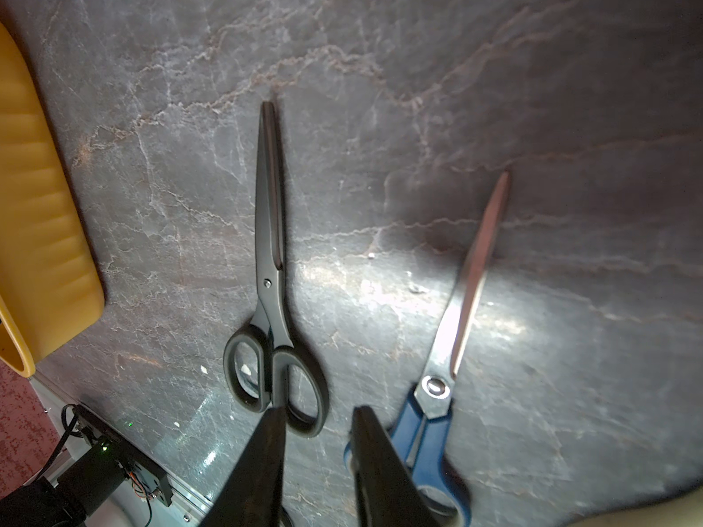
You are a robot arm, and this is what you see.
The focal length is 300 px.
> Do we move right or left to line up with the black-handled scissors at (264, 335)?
Left.
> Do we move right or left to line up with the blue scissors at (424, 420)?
Right.
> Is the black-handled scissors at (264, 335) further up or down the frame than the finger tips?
Up.
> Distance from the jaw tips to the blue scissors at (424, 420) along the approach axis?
Approx. 3.0 centimetres.
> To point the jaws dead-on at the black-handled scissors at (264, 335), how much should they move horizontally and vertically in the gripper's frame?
Left: 2.9 centimetres, down: 2.4 centimetres.
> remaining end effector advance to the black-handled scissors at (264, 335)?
Approx. 6.9 centimetres.
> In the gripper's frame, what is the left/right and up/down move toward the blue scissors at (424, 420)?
Right: 5.0 centimetres, down: 3.7 centimetres.
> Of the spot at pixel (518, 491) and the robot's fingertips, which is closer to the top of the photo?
The robot's fingertips.
